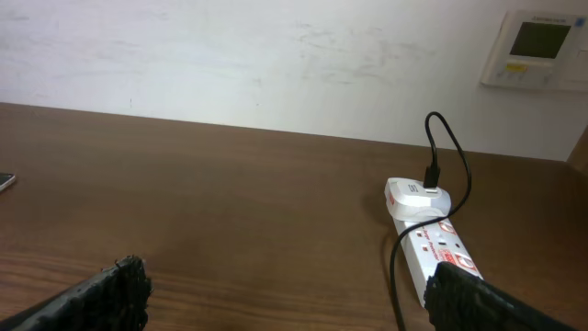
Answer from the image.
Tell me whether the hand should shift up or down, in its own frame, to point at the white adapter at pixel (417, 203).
down

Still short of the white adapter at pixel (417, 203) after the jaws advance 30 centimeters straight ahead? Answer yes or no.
no

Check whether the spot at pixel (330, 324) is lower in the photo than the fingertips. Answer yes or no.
yes

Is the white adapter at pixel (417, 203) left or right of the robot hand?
right

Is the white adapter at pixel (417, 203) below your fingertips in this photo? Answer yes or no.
no

